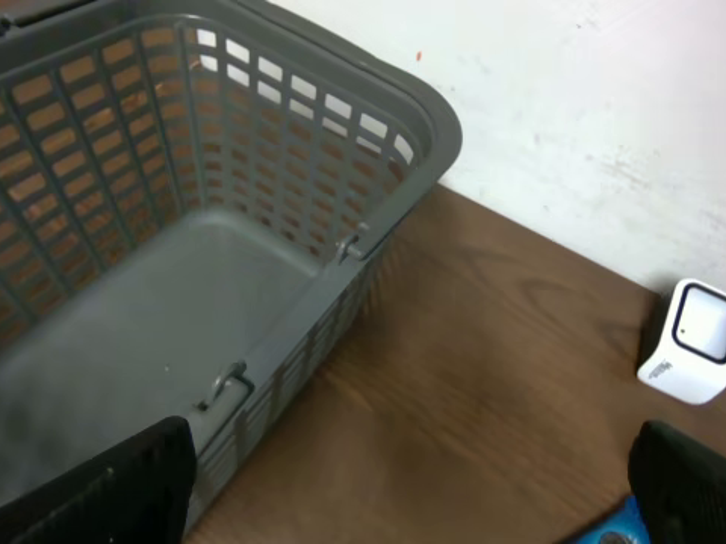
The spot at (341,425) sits 49.4 cm from the camera.
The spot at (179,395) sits 47.7 cm from the camera.
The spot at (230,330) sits 52.1 cm from the camera.
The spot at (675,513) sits 7.7 cm from the camera.
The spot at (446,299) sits 60.0 cm from the camera.
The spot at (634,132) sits 52.7 cm from the camera.
